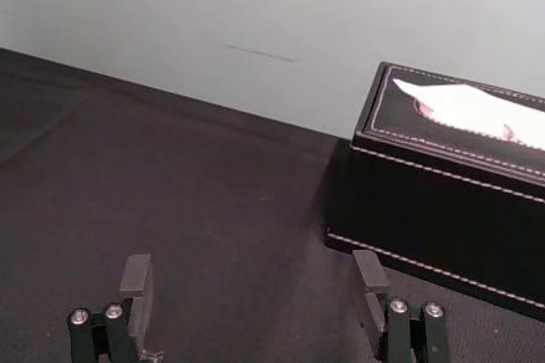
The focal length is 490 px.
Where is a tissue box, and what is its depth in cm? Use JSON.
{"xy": [504, 221], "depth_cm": 28.3}
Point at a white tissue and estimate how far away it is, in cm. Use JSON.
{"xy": [459, 106], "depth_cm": 32.7}
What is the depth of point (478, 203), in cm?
28.4
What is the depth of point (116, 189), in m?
0.379
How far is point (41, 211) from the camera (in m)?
0.352
